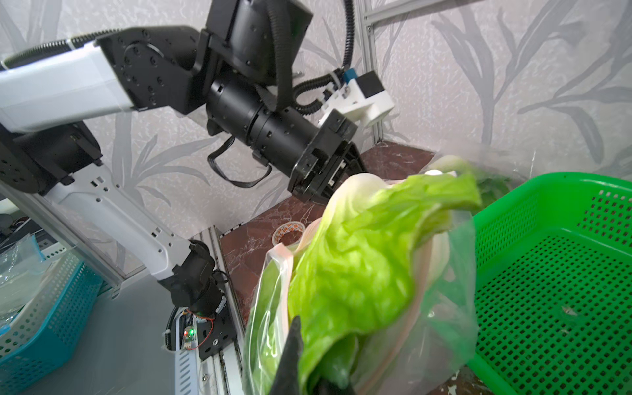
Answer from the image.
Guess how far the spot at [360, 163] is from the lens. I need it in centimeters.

Approx. 22.9 cm

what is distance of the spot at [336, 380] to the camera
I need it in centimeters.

Approx. 6.1 cm

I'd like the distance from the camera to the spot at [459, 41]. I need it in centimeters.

Approx. 56.1 cm

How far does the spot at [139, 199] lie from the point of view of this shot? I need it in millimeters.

Approx. 637 mm

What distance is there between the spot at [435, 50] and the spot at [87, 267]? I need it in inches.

Approx. 43.9 in

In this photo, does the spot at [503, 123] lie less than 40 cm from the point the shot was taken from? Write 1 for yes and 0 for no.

0

